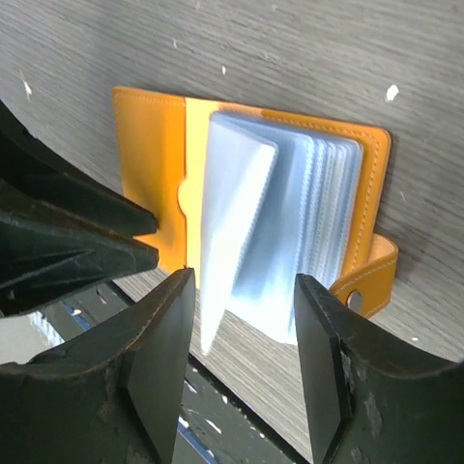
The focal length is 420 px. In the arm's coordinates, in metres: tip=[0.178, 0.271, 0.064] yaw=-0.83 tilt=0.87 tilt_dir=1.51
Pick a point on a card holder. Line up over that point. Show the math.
Card holder: at (162, 121)
Going straight down, the gripper lands at: (289, 257)
Gap right in the picture ≈ -0.091 m
Gap up in the picture ≈ 0.052 m
Picture right, in the arm's axes = (cos(yaw), sin(yaw)) = (cos(-0.83), sin(-0.83)) = (0.675, -0.738)
Picture up, in the arm's axes = (-sin(yaw), cos(yaw)) = (0.738, 0.675)
Move = gap right × picture right + gap up × picture up = -0.091 × (0.675, -0.738) + 0.052 × (0.738, 0.675) = (-0.023, 0.102) m
Goal = tip + move = (0.178, 0.271) + (-0.023, 0.102) = (0.155, 0.373) m
Length of the move = √((-0.023)² + 0.102²) = 0.105 m
Lined up before moving (within 0.02 m)? 0.105 ≥ 0.02, so no
